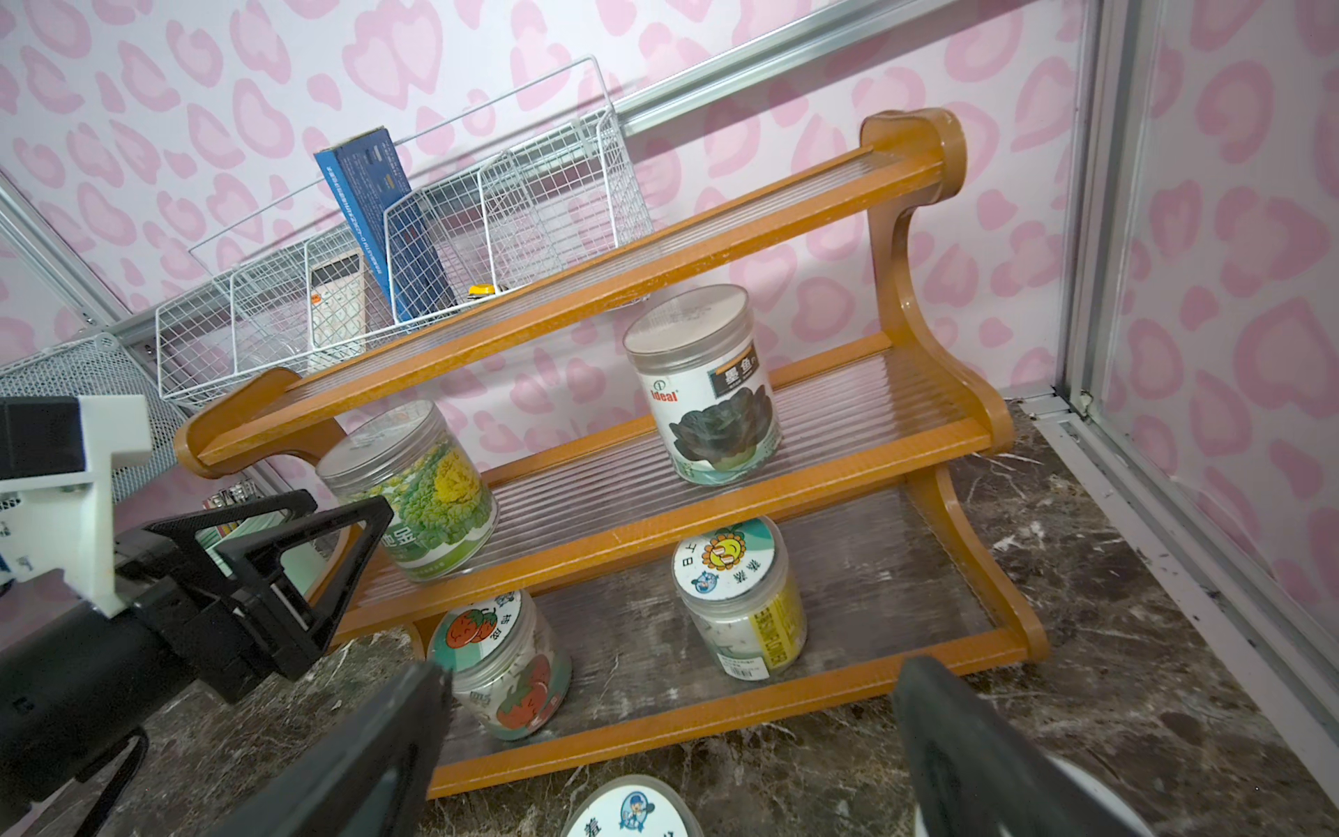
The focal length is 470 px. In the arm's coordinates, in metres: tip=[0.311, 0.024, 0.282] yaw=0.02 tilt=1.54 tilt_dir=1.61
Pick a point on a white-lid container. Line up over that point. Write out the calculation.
White-lid container: at (634, 803)
Where the gripper would land: below the image
Offset right in the image ≈ -0.082 m
Offset up in the image ≈ 0.070 m
Image right, in the arm's axes = (cos(yaw), sin(yaw)) = (cos(0.02), sin(0.02)) = (1.000, 0.020)
Image up, in the arm's axes = (-sin(yaw), cos(yaw)) = (-0.020, 1.000)
Move = offset right × image right + offset up × image up = -0.082 × (1.000, 0.020) + 0.070 × (-0.020, 1.000) = (-0.083, 0.068) m
Goal = tip + move = (0.311, 0.024) + (-0.083, 0.068) = (0.228, 0.092) m
Distance to move = √((-0.083)² + 0.068²) = 0.107 m
Lined up before moving (within 0.02 m)? 0.107 ≥ 0.02, so no
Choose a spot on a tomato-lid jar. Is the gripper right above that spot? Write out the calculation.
Tomato-lid jar: at (495, 646)
Where the gripper would land: below the image
Offset right in the image ≈ -0.191 m
Offset up in the image ≈ 0.169 m
Image right, in the arm's axes = (cos(yaw), sin(yaw)) = (cos(0.02), sin(0.02)) = (1.000, 0.020)
Image up, in the arm's axes = (-sin(yaw), cos(yaw)) = (-0.020, 1.000)
Move = offset right × image right + offset up × image up = -0.191 × (1.000, 0.020) + 0.169 × (-0.020, 1.000) = (-0.194, 0.165) m
Goal = tip + move = (0.311, 0.024) + (-0.194, 0.165) = (0.117, 0.189) m
Distance to move = √((-0.194)² + 0.165²) = 0.255 m
Lined up (within 0.02 m)? 0.255 ≥ 0.02, so no
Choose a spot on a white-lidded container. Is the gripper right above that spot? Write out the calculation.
White-lidded container: at (736, 585)
Where the gripper would land: below the image
Offset right in the image ≈ -0.006 m
Offset up in the image ≈ 0.169 m
Image right, in the arm's axes = (cos(yaw), sin(yaw)) = (cos(0.02), sin(0.02)) = (1.000, 0.020)
Image up, in the arm's axes = (-sin(yaw), cos(yaw)) = (-0.020, 1.000)
Move = offset right × image right + offset up × image up = -0.006 × (1.000, 0.020) + 0.169 × (-0.020, 1.000) = (-0.009, 0.169) m
Goal = tip + move = (0.311, 0.024) + (-0.009, 0.169) = (0.302, 0.193) m
Distance to move = √((-0.009)² + 0.169²) = 0.169 m
Lined up (within 0.02 m)? 0.169 ≥ 0.02, so no
